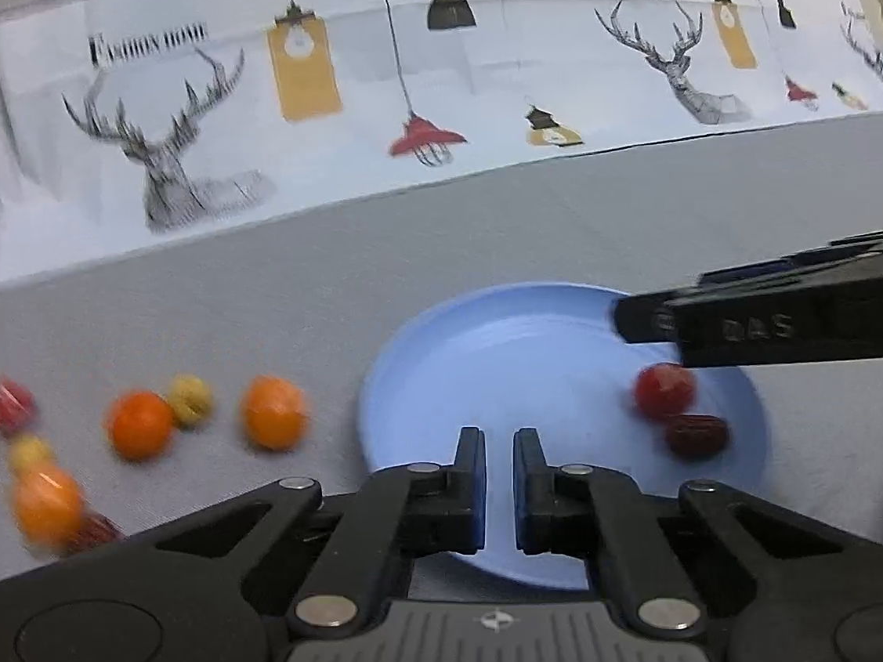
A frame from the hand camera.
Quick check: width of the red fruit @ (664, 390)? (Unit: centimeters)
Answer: 3.3 cm.
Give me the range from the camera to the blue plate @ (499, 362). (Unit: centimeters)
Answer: 32.4 cm.
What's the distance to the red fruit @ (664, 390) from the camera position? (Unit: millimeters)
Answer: 282 mm.
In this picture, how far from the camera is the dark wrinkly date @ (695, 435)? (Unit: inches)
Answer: 10.7 in.
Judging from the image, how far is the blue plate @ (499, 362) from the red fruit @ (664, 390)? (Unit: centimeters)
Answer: 9.4 cm.
